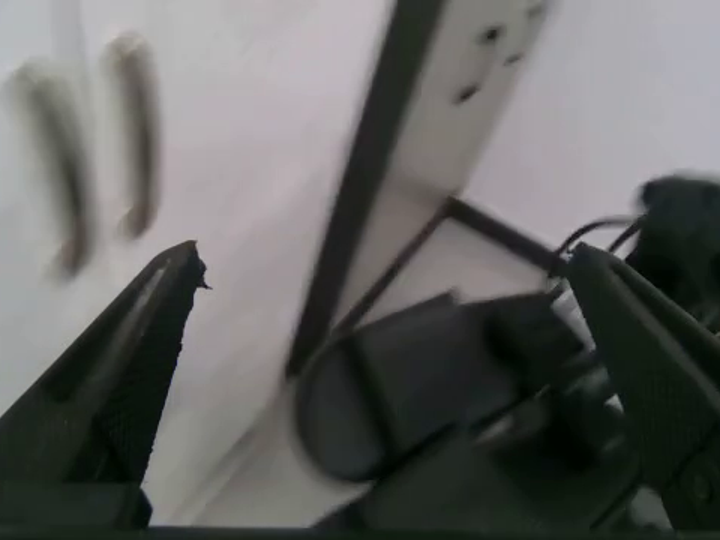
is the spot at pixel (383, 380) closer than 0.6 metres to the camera yes
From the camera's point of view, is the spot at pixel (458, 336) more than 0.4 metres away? no
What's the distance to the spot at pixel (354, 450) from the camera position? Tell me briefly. Looks like 0.297 metres.
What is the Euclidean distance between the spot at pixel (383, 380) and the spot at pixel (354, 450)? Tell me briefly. About 0.046 metres apart.
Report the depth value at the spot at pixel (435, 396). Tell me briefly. Approximately 0.300 metres.
